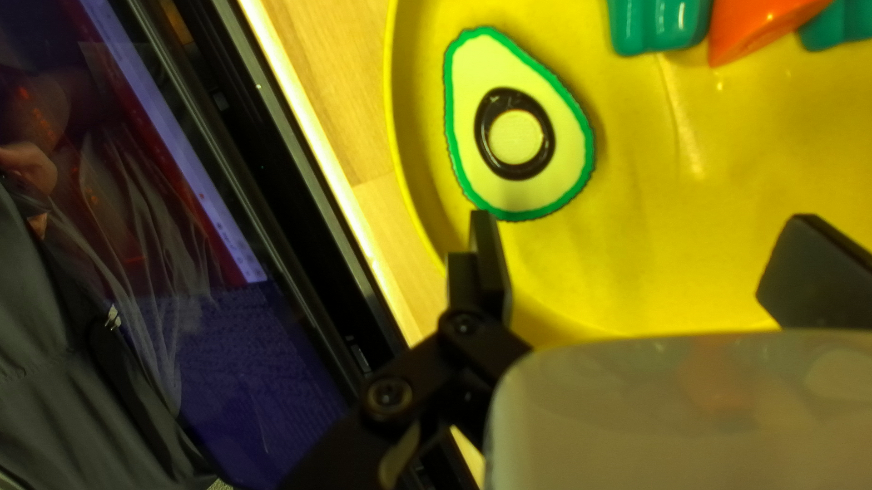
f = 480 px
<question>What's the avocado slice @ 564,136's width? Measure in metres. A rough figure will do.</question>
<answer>0.05 metres.</answer>
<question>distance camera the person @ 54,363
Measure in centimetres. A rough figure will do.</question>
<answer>47 centimetres.</answer>
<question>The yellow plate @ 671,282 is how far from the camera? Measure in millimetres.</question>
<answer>208 millimetres.</answer>
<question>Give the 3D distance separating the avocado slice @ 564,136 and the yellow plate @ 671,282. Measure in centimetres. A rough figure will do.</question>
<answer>9 centimetres.</answer>
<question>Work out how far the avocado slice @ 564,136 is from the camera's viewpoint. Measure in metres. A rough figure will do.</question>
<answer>0.17 metres.</answer>
